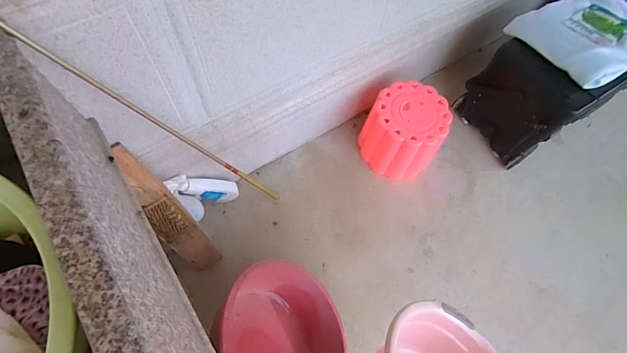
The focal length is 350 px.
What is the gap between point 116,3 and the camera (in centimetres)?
49.6

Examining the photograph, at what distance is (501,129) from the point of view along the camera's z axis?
1146mm

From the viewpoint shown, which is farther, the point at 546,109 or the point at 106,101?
the point at 546,109

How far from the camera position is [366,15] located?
83.5 cm

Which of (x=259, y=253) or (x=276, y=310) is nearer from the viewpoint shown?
(x=276, y=310)

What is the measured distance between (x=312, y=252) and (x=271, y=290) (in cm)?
18.0

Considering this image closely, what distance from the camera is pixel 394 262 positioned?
1076 millimetres

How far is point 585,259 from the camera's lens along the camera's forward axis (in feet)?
3.62

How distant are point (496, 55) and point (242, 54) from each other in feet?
2.67

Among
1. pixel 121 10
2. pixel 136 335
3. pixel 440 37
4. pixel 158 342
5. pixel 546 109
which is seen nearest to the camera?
pixel 136 335

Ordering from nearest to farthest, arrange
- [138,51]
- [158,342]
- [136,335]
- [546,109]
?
[136,335], [158,342], [138,51], [546,109]

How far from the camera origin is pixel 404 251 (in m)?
1.09

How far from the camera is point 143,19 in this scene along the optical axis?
535 mm

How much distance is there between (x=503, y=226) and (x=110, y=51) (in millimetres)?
1144

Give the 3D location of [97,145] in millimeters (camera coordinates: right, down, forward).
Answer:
(-351, -51, 572)

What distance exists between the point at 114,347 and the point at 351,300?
82.9 centimetres

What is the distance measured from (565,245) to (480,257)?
0.29m

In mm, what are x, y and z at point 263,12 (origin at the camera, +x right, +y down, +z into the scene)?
(-93, -304, 653)

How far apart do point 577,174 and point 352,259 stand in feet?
2.85

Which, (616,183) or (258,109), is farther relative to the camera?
(616,183)

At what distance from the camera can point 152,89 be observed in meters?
0.65

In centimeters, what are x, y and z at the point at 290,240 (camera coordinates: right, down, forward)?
(-7.3, 20.0, 110.3)

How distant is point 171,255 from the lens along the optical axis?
97.2 cm
